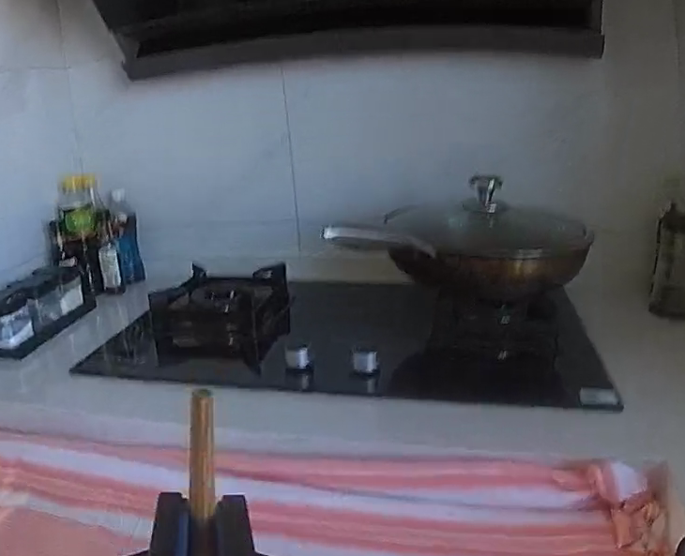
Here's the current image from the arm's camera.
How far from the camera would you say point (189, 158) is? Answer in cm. 114.6
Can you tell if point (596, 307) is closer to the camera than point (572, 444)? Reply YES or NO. NO
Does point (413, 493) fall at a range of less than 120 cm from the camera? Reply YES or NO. YES
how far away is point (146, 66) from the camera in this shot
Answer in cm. 101.0
